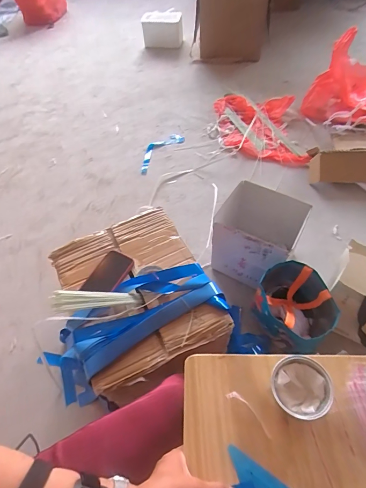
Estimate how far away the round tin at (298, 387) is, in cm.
46.1
